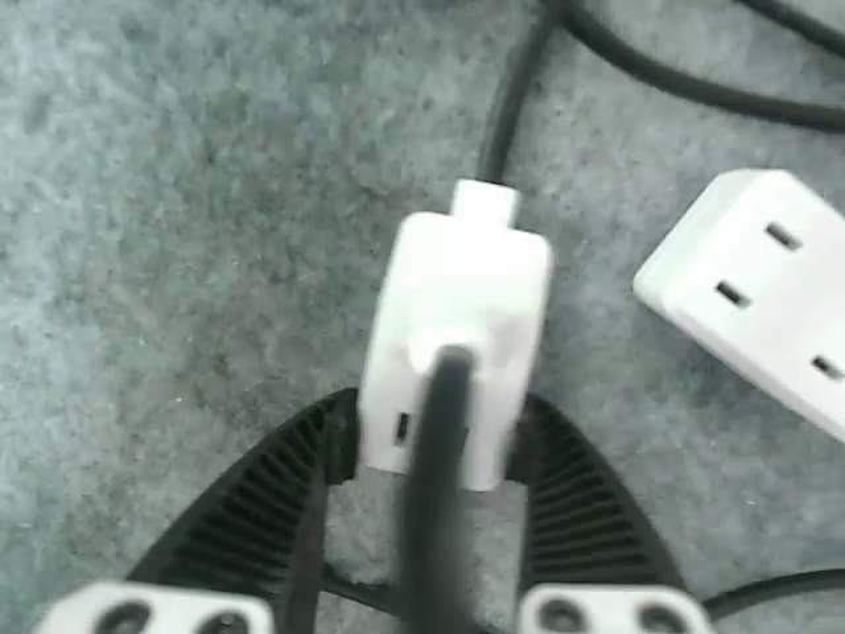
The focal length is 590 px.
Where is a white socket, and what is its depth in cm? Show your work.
Location: (462, 285)
Edge pixels: (375, 313), (537, 349)
Apparent span = √((537 - 375)² + (349 - 313)²) = 166 px
True span ≈ 3.0 cm
Depth = focal length · true span / apparent span = 590 · 3.0 / 166 = 10.7 cm
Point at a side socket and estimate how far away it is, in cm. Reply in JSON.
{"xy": [767, 289], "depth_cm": 9.9}
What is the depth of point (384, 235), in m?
0.125
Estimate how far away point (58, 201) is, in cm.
13.0
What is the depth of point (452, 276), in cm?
10.4
